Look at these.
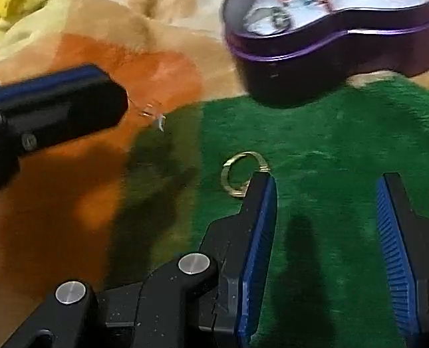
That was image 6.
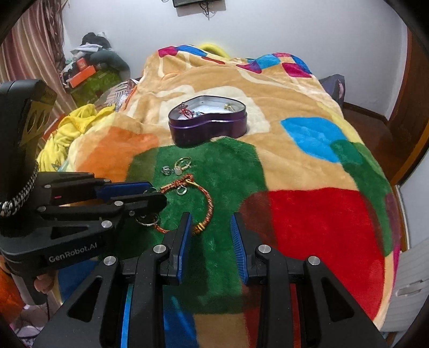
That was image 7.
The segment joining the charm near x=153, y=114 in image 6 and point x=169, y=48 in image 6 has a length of 5cm.
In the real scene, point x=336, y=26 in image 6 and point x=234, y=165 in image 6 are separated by 7cm, point to point.
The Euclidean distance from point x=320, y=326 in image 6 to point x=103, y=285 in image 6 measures 8cm.
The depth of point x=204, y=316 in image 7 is 8cm.
